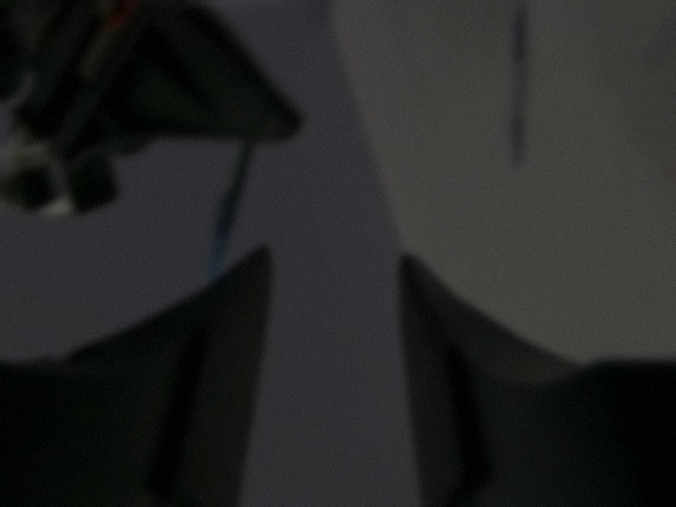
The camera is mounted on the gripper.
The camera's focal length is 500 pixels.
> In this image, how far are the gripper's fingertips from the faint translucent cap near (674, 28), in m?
About 0.274 m straight-line.
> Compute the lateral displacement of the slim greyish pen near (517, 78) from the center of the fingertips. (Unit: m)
It's 0.143 m right.
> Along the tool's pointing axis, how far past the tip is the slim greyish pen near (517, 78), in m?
I'd say 0.278 m.
